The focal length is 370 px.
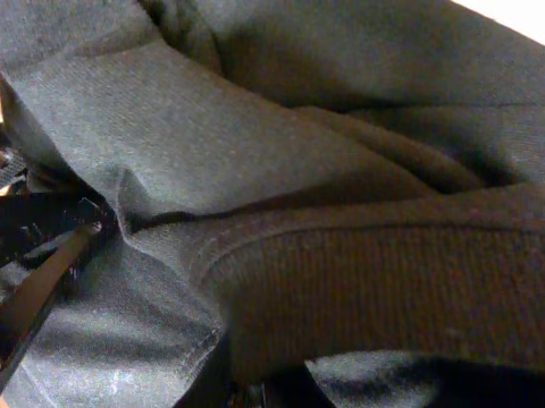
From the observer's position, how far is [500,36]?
0.100 meters

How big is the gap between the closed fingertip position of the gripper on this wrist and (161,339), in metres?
0.060

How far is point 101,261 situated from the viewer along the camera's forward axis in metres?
0.139

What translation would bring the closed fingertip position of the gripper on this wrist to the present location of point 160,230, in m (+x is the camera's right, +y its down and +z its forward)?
(-0.028, -0.027, 0.010)

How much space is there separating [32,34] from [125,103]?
34mm

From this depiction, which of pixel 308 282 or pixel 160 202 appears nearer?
pixel 308 282

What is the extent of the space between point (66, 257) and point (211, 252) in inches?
2.34

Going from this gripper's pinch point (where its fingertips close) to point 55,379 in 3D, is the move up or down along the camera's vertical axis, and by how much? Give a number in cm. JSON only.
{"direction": "down", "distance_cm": 4.1}

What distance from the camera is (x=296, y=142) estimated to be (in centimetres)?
9.3

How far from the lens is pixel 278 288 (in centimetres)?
7.8

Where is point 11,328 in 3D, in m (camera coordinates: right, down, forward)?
(-0.074, 0.035, 0.100)

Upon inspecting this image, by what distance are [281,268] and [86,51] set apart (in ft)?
0.254

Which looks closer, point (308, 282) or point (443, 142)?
point (308, 282)

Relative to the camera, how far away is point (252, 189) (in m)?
0.093

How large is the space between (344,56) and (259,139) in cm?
4.0

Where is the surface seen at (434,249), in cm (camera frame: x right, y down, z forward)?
(3.3, 0.9, 7.6)

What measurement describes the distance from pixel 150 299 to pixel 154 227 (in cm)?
4.3

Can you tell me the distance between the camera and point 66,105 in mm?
97

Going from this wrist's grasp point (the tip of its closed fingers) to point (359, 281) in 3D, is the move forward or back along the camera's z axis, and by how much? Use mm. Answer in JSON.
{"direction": "back", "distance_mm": 19}

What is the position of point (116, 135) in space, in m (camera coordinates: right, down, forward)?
(-0.042, -0.018, 0.097)

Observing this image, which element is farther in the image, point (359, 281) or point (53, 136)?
point (53, 136)

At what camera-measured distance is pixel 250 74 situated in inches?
4.65

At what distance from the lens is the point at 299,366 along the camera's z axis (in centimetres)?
6.7

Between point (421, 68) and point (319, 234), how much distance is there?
6.1cm

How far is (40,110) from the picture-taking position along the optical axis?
3.92 inches
